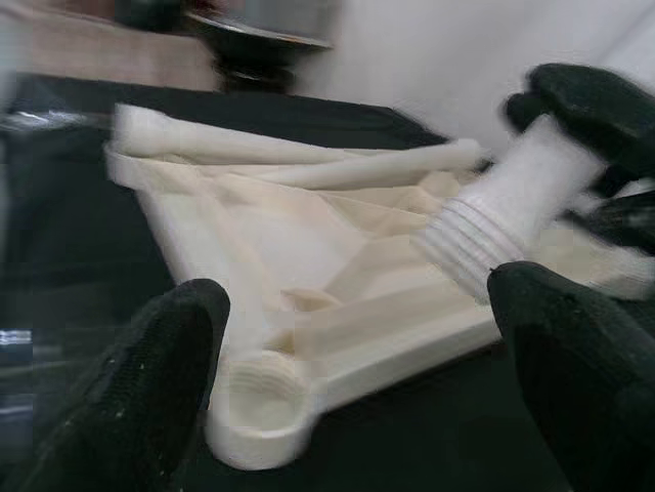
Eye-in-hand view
From the viewpoint of this photo, the surface at 352,158 is 52 centimeters away.
Looking through the camera, the surface at 180,452 is about 7 centimeters away.
In this image, the depth of the surface at 430,170 is roughly 57 centimeters.
